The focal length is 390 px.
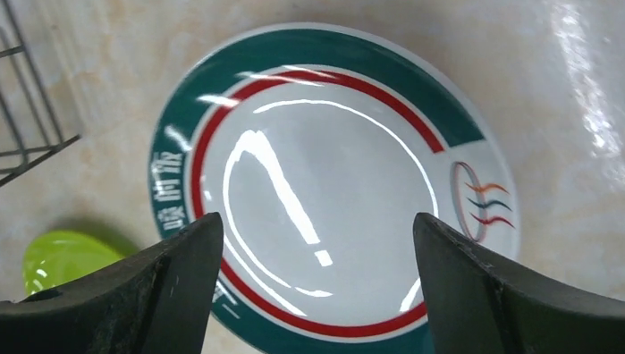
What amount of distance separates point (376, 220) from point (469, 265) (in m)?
0.11

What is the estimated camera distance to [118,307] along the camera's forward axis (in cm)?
7.4

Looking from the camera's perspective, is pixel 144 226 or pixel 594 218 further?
pixel 144 226

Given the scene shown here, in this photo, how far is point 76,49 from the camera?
0.25 m

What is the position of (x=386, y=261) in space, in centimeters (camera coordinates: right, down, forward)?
(4.1, 4.6, 21.2)

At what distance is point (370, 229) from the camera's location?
0.686 ft

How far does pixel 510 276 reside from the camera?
0.08 meters

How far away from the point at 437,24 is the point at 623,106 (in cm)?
8.8

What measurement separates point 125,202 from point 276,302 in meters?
0.14

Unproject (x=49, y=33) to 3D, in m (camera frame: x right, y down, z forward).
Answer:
(-0.173, -0.095, 0.256)

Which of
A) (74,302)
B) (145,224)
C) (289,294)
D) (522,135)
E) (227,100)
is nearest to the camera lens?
(74,302)

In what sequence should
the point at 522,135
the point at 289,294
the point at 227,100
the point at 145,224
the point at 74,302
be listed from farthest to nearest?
the point at 145,224 → the point at 289,294 → the point at 227,100 → the point at 522,135 → the point at 74,302

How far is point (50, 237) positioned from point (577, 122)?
0.36 metres

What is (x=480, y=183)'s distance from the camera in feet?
0.55

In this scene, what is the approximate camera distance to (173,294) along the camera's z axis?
0.326 feet

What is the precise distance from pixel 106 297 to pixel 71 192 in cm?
27.6

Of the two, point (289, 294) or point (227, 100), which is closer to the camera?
point (227, 100)

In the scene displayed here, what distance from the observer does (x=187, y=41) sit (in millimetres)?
223

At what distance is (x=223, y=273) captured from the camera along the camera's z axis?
0.25 meters

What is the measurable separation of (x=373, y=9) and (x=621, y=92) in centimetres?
11.5

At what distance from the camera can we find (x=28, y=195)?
325 mm

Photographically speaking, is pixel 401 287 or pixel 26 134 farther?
pixel 26 134

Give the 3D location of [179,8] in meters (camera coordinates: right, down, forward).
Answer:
(-0.075, -0.095, 0.217)
